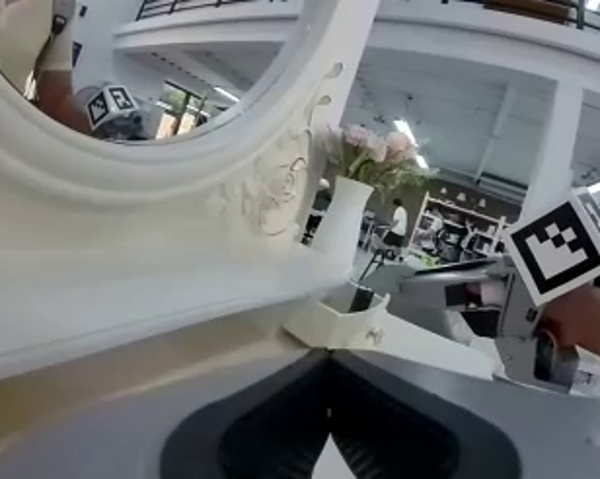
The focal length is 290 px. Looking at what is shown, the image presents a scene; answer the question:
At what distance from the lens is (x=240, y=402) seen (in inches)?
2.96

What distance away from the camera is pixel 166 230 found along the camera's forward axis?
1.002 feet

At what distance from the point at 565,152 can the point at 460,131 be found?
2.27 metres

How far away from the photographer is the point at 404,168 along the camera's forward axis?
55.1 centimetres

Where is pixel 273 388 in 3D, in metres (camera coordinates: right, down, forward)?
(-0.008, 0.043, 0.082)

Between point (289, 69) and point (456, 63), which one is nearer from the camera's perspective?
point (289, 69)

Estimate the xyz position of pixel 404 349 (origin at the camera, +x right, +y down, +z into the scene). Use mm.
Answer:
(167, 183, 455)

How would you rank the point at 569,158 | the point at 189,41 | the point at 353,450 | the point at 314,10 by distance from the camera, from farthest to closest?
the point at 189,41
the point at 569,158
the point at 314,10
the point at 353,450

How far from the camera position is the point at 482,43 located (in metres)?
1.83

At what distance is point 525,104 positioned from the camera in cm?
227.8

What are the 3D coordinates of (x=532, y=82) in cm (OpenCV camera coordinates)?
(191.3, -126.2, 179.6)

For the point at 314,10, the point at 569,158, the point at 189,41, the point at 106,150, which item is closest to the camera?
the point at 106,150

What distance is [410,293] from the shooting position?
280 millimetres

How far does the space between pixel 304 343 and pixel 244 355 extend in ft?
0.27

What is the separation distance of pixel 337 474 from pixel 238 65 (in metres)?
4.46

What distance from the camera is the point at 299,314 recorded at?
0.37 metres

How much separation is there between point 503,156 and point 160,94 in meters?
5.38

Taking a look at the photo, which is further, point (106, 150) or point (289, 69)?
point (289, 69)

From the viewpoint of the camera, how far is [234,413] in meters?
0.07

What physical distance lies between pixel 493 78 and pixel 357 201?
8.505 ft

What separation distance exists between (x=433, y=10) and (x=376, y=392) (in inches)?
116.92

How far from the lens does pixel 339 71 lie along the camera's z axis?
17.37 inches

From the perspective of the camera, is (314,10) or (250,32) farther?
(250,32)
